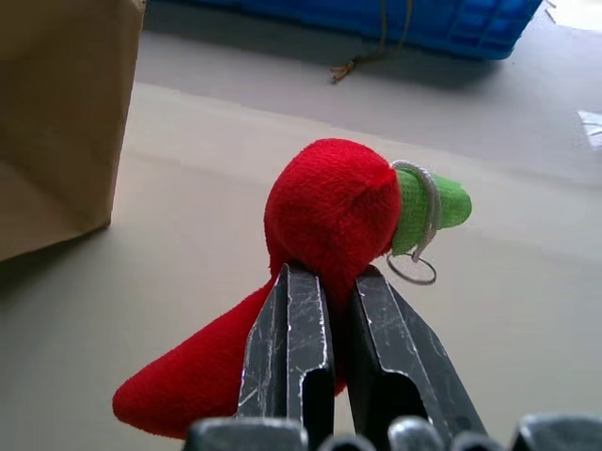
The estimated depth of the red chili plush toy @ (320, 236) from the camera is 8.0 cm.
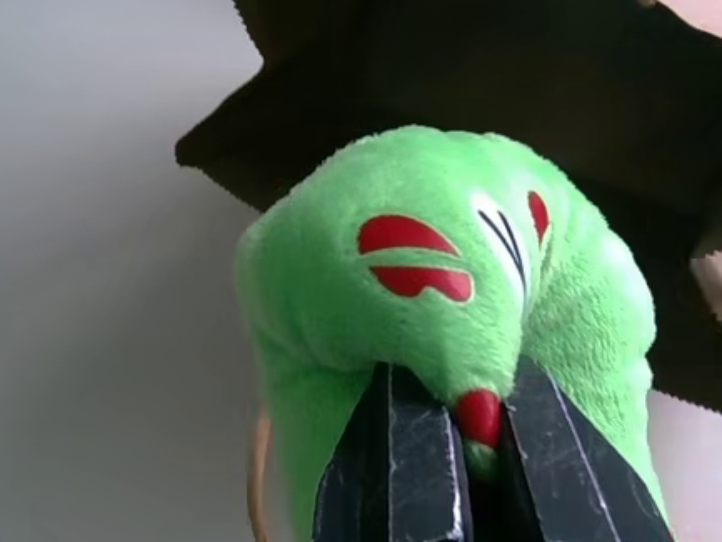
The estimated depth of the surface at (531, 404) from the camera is 7.1 cm.
